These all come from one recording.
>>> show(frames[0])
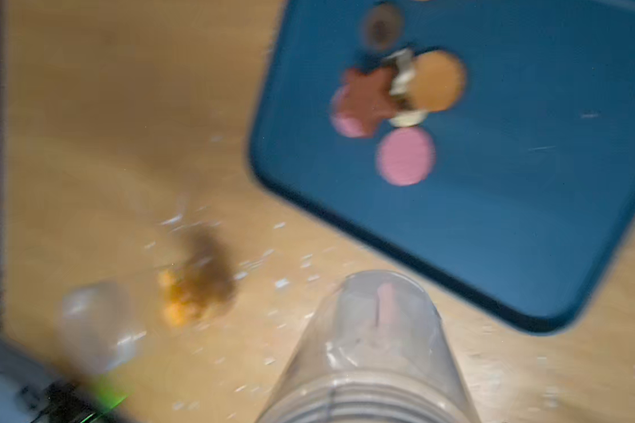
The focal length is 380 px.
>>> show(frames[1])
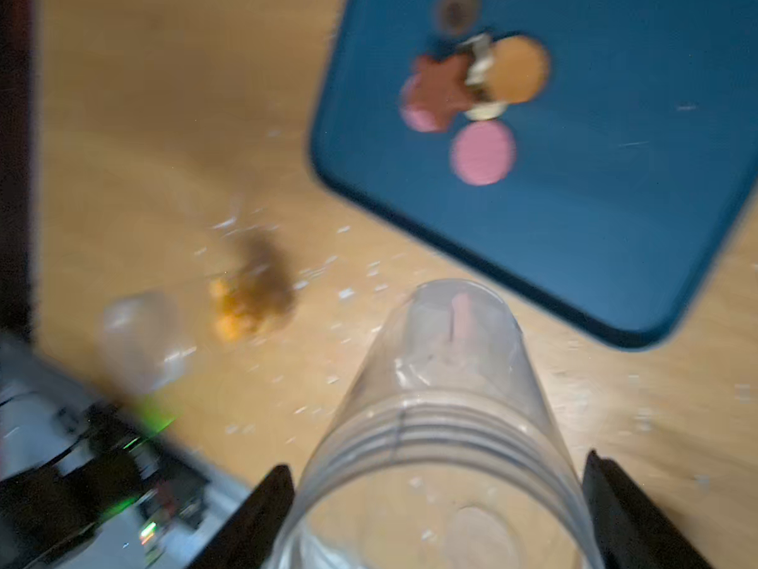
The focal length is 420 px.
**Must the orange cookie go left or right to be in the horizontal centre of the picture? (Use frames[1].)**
left

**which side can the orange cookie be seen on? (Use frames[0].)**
right

